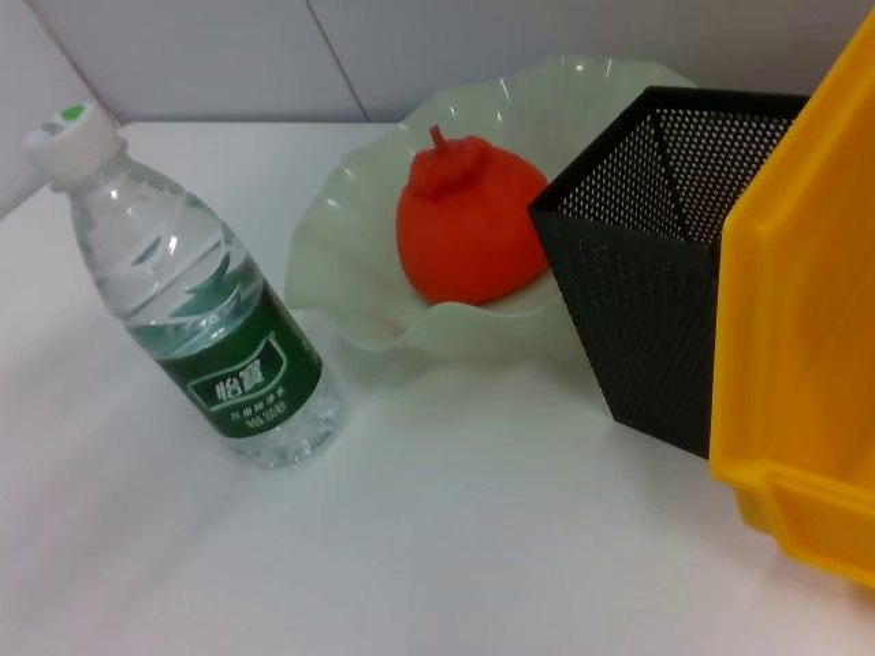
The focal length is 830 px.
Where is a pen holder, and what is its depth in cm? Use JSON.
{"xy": [656, 272], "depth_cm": 24.6}
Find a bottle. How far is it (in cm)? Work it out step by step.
Pixel: (218, 330)
Opposite edges: (45, 122), (320, 448)
Apparent span = sqrt((320 - 45)^2 + (448 - 122)^2) = 426 px
True span ≈ 18.0 cm
Distance = focal length * true span / apparent span = 830 * 18.0 / 426 = 35.1 cm
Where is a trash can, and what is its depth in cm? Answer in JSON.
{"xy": [807, 343], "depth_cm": 23.4}
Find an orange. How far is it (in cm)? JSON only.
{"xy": [472, 233], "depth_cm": 39.8}
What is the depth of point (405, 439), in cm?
37.7
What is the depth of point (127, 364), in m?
0.52
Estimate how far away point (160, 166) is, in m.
0.76
